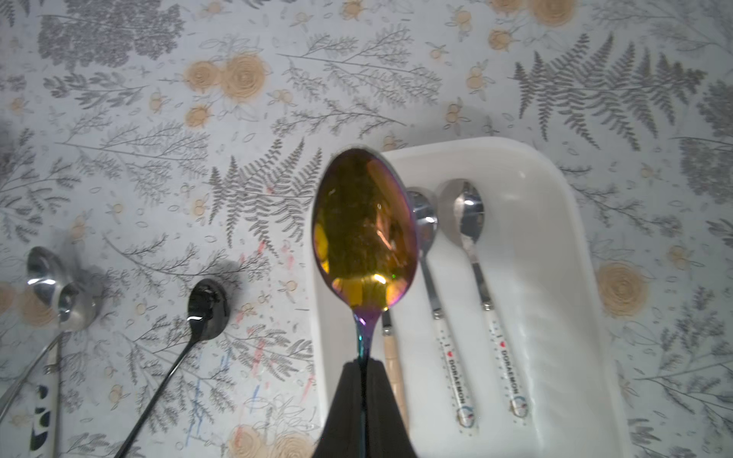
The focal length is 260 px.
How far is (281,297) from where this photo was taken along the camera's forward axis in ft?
0.716

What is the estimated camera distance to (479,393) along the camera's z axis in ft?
0.650

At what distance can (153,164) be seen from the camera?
0.780 ft

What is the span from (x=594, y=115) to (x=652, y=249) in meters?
0.111

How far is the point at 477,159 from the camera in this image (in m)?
0.161

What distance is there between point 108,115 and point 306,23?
8.12 inches

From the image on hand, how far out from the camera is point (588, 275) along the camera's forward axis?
142 millimetres

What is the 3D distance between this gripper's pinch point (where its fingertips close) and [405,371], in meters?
0.126

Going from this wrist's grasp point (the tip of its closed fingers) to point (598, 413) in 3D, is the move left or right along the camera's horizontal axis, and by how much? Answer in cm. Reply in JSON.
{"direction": "right", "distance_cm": 13.1}

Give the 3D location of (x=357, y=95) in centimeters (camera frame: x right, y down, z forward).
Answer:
(-0.5, -11.3, 23.3)

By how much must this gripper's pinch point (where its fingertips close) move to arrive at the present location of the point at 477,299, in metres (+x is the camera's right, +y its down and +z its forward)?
(0.091, 0.002, 0.110)

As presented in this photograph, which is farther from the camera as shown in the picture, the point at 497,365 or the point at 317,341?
the point at 497,365

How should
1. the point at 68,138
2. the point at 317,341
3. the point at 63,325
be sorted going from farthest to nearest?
the point at 68,138 → the point at 63,325 → the point at 317,341

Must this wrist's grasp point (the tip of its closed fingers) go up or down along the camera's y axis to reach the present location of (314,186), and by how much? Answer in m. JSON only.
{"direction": "up", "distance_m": 0.086}

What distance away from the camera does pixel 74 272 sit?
0.760 feet

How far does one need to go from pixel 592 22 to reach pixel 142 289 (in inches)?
17.91

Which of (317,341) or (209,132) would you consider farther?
(209,132)

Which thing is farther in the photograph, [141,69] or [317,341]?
[141,69]

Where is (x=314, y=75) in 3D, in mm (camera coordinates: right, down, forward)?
(-45, -133, 237)

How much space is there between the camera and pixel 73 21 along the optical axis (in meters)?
0.259

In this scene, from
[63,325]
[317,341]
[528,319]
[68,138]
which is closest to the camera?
[317,341]

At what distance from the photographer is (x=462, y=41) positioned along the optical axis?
0.760 feet

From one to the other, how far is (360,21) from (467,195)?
0.183 meters

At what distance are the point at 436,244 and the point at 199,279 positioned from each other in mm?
206

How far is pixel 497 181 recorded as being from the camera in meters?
0.181

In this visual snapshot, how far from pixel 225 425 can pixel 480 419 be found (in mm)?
204

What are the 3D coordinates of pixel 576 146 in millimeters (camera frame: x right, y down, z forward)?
(180, -65, 216)
